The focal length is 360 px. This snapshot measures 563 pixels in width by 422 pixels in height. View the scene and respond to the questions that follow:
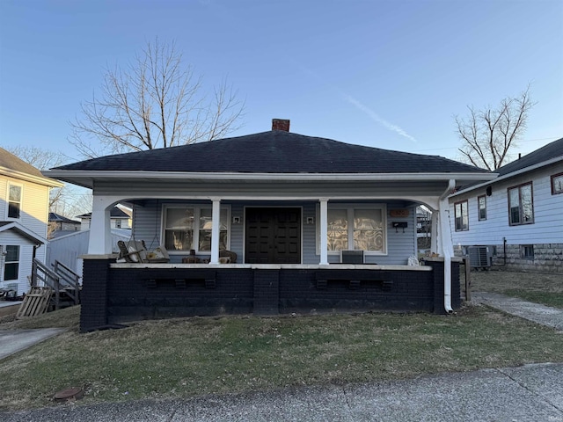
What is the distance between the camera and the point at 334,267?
21.8 ft

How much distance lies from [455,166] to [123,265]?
6.57 meters

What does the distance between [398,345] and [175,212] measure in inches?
254

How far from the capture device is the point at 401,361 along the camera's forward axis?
4.16 meters

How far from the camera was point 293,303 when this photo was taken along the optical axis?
669 centimetres

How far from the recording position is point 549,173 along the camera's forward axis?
1189 centimetres

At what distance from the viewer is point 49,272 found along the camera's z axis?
11.9 meters

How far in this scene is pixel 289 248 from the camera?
9141 millimetres

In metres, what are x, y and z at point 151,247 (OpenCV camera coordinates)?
(-3.29, 0.93, 9.09)

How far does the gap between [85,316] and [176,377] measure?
3.42 meters

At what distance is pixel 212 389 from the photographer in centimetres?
360

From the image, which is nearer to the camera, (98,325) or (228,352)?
(228,352)

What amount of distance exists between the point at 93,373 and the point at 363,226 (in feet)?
22.4

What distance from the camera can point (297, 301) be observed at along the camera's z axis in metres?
6.69

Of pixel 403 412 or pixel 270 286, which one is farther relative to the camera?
pixel 270 286

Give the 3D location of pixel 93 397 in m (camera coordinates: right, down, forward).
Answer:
(-1.85, 1.84, 3.53)

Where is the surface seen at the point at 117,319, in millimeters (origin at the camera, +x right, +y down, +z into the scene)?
(-3014, 1996, 6586)

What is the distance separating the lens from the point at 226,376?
12.8ft

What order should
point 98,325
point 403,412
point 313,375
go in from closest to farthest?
point 403,412 → point 313,375 → point 98,325

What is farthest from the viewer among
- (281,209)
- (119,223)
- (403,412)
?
(119,223)

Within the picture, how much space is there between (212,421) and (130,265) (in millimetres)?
4376

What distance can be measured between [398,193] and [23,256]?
51.9 ft

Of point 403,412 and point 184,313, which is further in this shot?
point 184,313
